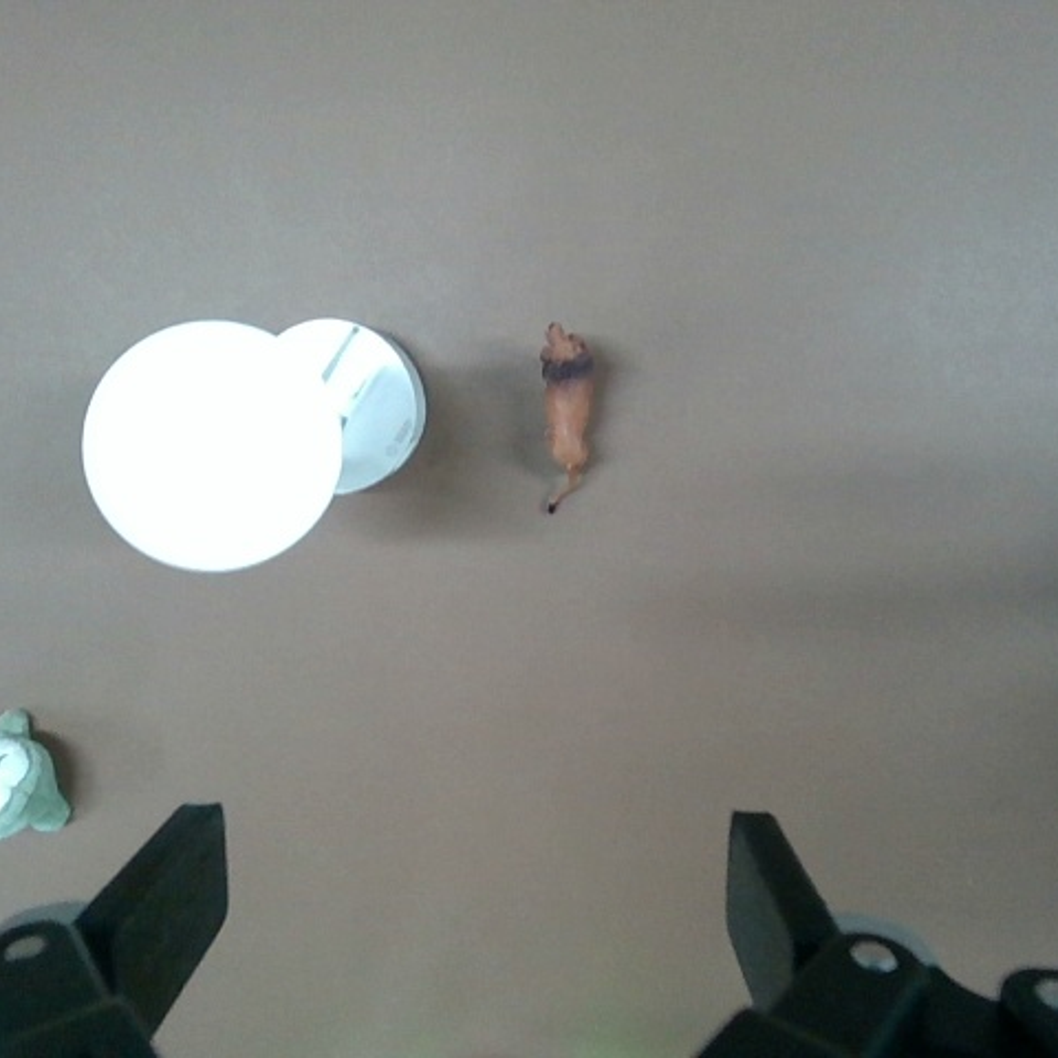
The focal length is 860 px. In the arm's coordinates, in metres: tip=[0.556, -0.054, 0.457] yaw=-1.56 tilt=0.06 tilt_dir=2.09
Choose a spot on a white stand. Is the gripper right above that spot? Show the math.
White stand: pixel (241, 441)
Where the gripper would land: (550, 550)
Gap right in the image ≈ -0.136 m
Gap up in the image ≈ 0.081 m
Image right, in the arm's axes = (cos(yaw), sin(yaw)) = (cos(-1.56), sin(-1.56)) = (0.011, -1.000)
Image up, in the arm's axes = (-sin(yaw), cos(yaw)) = (1.000, 0.011)
Move = gap right × image right + gap up × image up = -0.136 × (0.011, -1.000) + 0.081 × (1.000, 0.011) = (0.080, 0.137) m
Goal = tip + move = (0.556, -0.054) + (0.080, 0.137) = (0.636, 0.083) m
Distance to move = √(0.080² + 0.137²) = 0.159 m
Lined up (within 0.02 m)? 0.159 ≥ 0.02, so no
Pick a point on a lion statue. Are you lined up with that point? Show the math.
Lion statue: pixel (569, 406)
Where the gripper would land: (550, 550)
Gap right in the image ≈ 0.016 m
Gap up in the image ≈ 0.100 m
Image right, in the arm's axes = (cos(yaw), sin(yaw)) = (cos(-1.56), sin(-1.56)) = (0.011, -1.000)
Image up, in the arm's axes = (-sin(yaw), cos(yaw)) = (1.000, 0.011)
Move = gap right × image right + gap up × image up = 0.016 × (0.011, -1.000) + 0.100 × (1.000, 0.011) = (0.100, -0.015) m
Goal = tip + move = (0.556, -0.054) + (0.100, -0.015) = (0.656, -0.069) m
Distance to move = √(0.100² + (-0.015)²) = 0.101 m
Lined up (within 0.02 m)? 0.101 ≥ 0.02, so no
